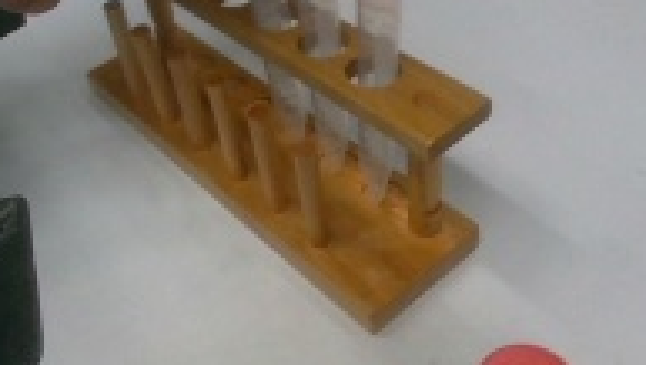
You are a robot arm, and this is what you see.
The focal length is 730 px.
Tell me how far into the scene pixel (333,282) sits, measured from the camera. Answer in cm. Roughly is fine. 31 cm.
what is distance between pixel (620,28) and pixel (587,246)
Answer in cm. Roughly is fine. 18 cm.
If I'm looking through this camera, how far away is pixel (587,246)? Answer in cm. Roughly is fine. 33 cm.
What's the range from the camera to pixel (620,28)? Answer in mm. 441 mm.
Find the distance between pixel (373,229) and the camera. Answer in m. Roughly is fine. 0.32 m.
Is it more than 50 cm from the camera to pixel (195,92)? No.
